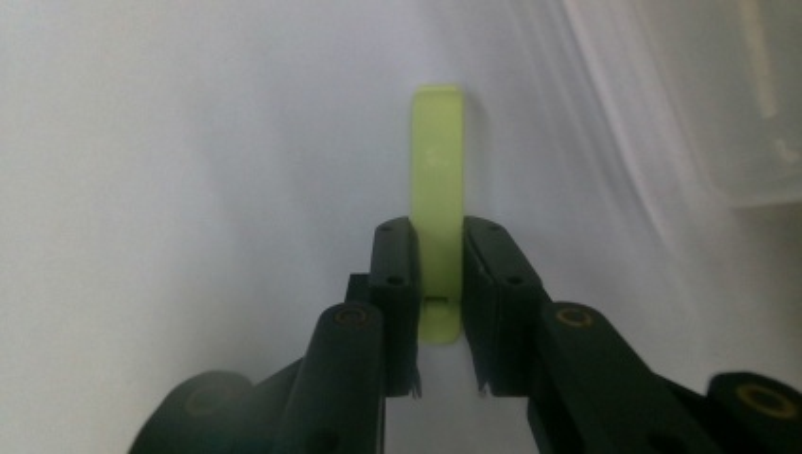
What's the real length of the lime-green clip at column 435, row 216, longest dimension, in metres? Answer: I make the lime-green clip at column 435, row 216 about 0.056 metres.
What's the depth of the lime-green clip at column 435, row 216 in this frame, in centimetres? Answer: Its depth is about 8.8 centimetres.
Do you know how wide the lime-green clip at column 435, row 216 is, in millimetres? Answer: 11 millimetres, roughly.
